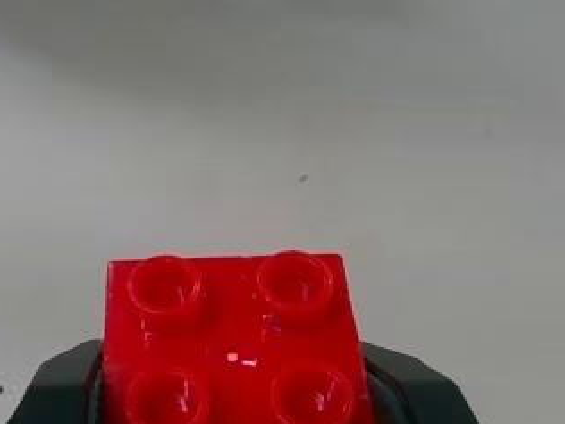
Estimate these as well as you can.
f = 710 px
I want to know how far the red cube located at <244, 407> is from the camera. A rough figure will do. 0.08 metres
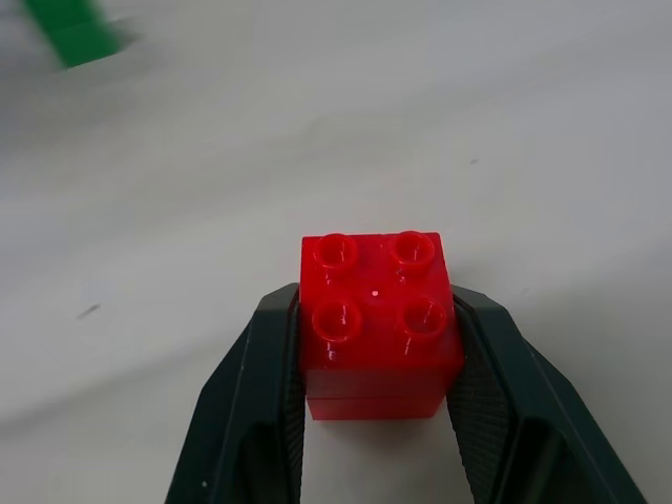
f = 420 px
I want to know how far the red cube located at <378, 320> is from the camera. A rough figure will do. 0.08 metres
